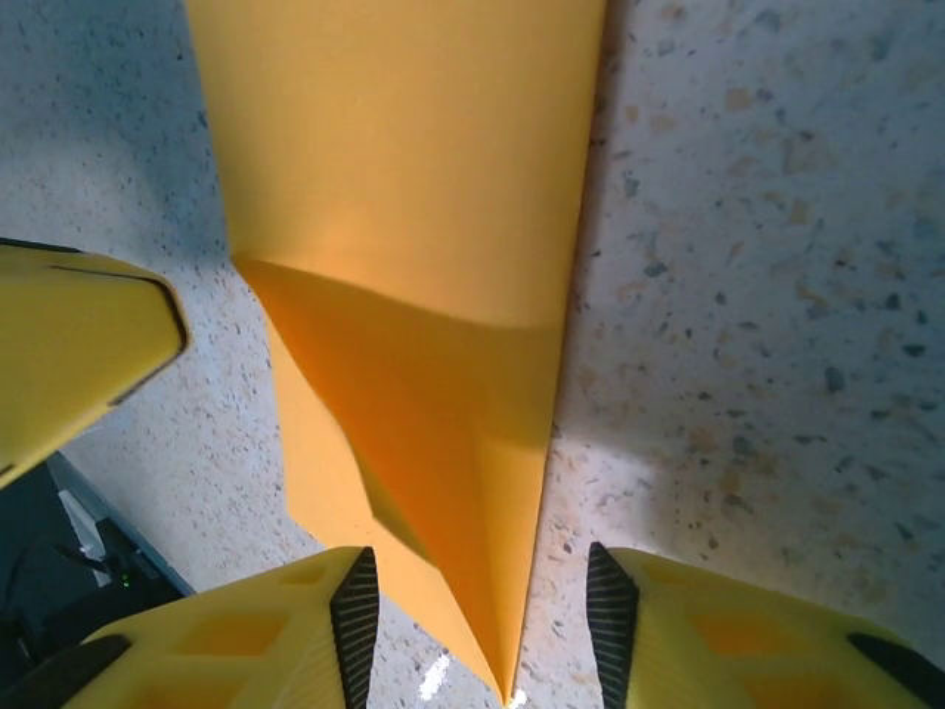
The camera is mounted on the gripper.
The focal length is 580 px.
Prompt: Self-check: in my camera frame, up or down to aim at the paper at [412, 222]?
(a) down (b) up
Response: b

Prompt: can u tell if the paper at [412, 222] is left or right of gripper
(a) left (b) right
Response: a

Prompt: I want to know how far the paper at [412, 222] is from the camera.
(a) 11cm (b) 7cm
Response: a

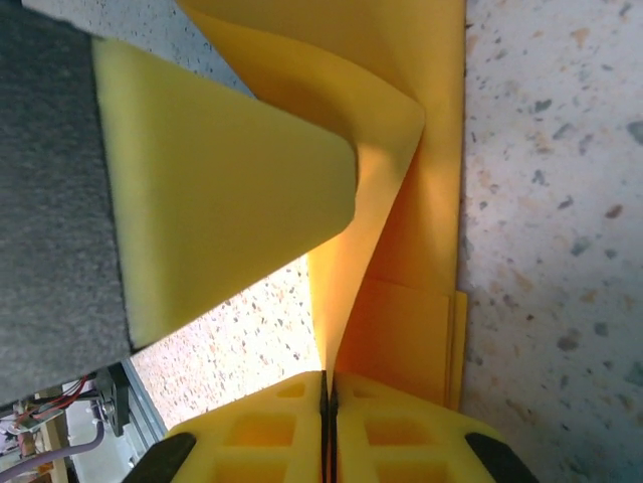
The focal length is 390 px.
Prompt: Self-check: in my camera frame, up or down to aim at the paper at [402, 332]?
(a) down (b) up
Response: b

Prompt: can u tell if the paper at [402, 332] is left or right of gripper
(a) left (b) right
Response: b

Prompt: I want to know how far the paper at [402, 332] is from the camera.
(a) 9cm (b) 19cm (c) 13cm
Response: a

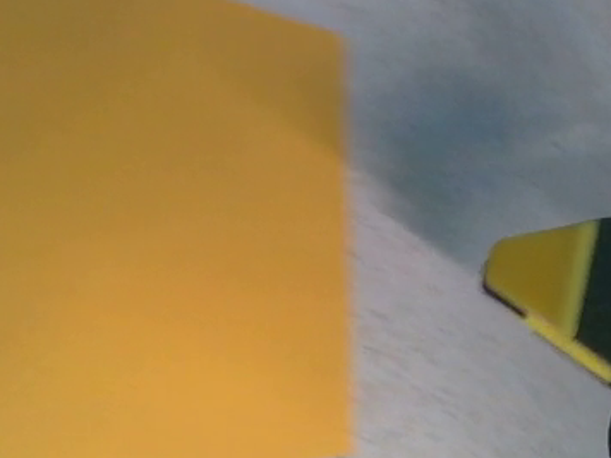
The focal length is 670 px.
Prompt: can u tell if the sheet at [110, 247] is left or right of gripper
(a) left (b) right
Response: a

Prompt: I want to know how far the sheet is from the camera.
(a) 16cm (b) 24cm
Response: b

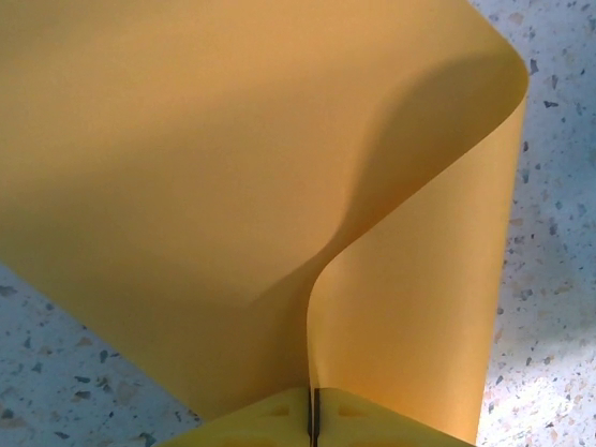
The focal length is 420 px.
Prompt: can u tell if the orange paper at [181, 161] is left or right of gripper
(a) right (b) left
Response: b

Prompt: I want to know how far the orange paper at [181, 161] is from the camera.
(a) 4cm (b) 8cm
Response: b

